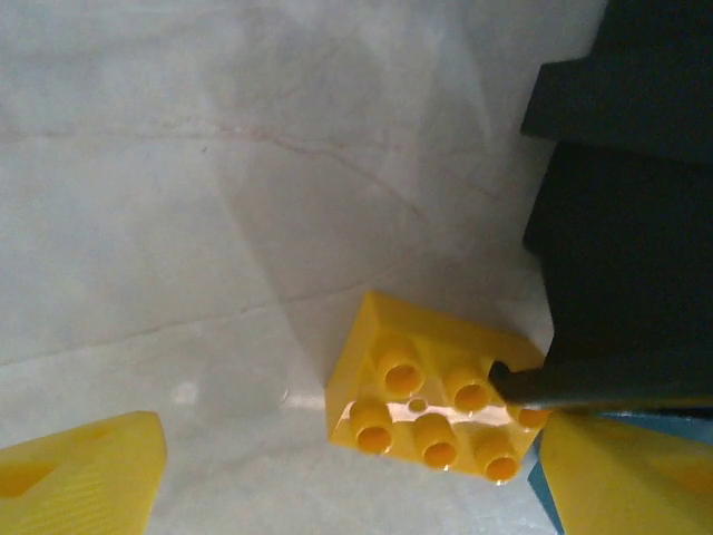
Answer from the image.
distance from camera to point [406, 100] (millimeters): 92
the yellow brick at [428, 383] observed depth (millimeters): 97
measured depth of point [662, 52] (millimeters): 61
camera-to-point [299, 165] distance (millimeters): 94
point [97, 167] depth (millimeters): 91
